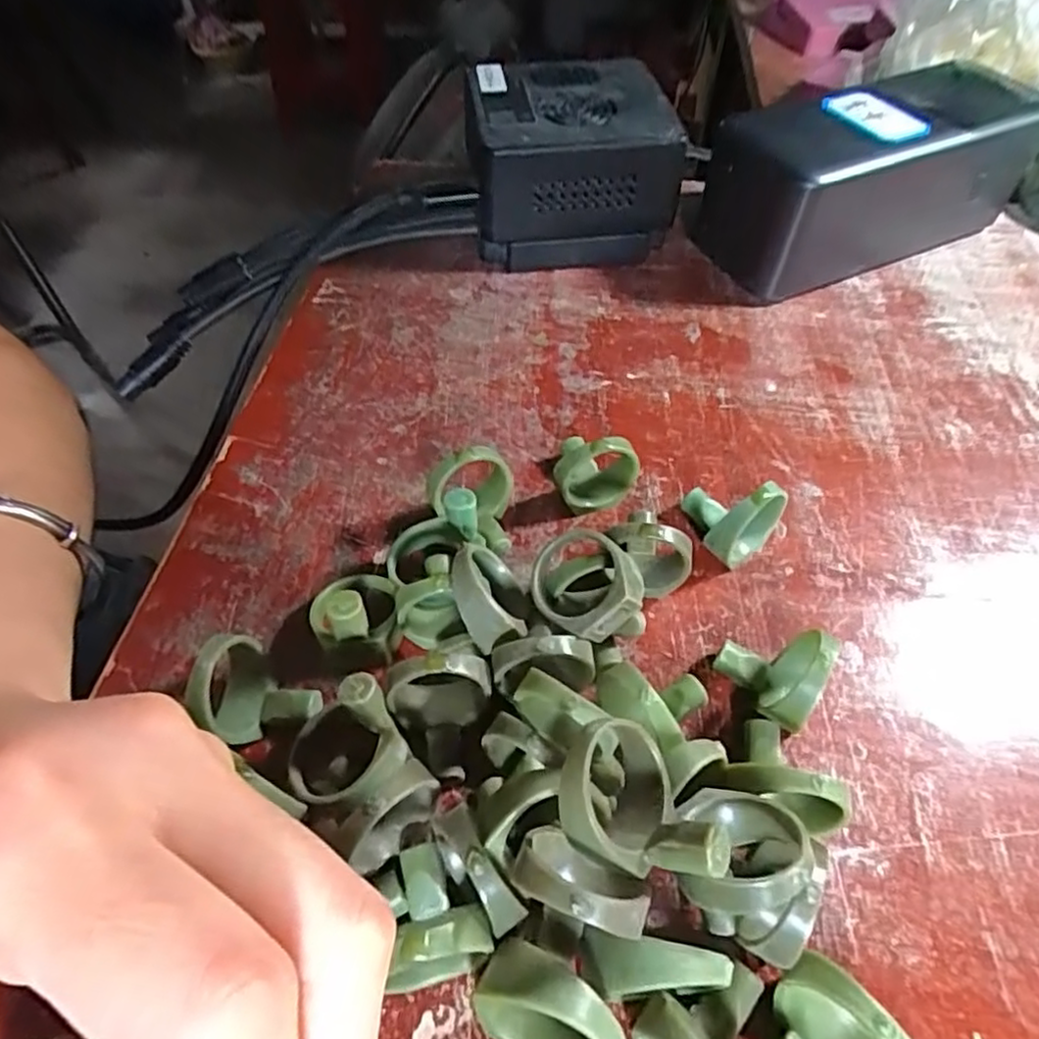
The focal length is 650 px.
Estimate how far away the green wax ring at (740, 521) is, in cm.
17.9
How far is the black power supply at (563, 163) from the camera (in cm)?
27.0
